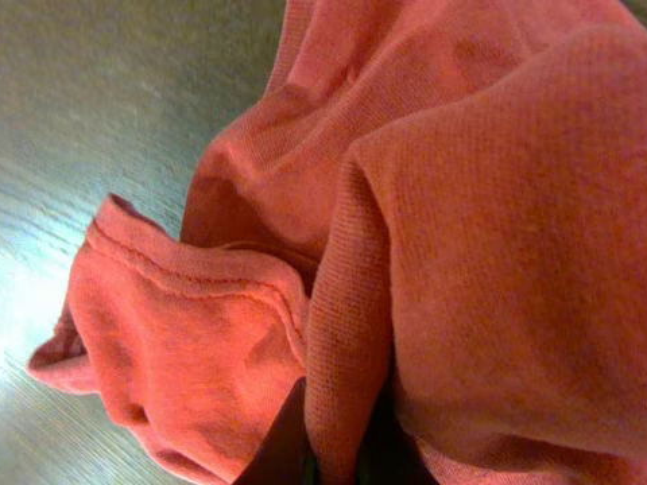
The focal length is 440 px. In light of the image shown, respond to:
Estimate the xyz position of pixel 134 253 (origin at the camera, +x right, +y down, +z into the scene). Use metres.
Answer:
(-0.059, 0.004, 0.137)

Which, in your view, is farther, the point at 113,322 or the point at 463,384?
the point at 113,322

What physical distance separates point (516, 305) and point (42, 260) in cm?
20.5

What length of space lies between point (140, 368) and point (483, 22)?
14.5 centimetres

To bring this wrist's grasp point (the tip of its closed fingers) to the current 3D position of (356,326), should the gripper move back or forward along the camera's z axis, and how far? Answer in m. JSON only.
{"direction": "back", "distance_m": 0.020}

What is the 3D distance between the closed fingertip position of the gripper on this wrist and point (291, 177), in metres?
0.06

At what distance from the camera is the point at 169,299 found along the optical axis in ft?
0.44

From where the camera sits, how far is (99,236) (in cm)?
14.1

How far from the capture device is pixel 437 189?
73 millimetres

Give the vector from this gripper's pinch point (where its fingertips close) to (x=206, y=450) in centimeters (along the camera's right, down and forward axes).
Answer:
(-4.0, 3.3, 4.7)

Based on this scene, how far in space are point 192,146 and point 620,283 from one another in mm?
143

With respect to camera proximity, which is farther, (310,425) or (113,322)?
(113,322)

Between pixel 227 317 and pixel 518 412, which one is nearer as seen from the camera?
pixel 518 412

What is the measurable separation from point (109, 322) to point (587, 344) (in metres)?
0.14

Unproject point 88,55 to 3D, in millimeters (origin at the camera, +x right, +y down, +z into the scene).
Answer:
(-94, -75, 176)

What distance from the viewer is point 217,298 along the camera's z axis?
13.1 centimetres

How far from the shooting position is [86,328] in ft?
0.48

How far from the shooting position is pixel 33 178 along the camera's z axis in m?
0.20

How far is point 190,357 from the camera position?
0.14 m

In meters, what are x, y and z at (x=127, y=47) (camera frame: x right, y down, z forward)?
(-0.076, -0.075, 0.169)

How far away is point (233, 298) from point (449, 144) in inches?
3.22

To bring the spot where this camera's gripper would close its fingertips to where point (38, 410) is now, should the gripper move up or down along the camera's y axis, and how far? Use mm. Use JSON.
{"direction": "down", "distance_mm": 47}

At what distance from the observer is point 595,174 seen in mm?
66

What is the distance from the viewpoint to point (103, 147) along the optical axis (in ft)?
0.59

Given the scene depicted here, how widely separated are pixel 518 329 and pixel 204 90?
0.14 metres
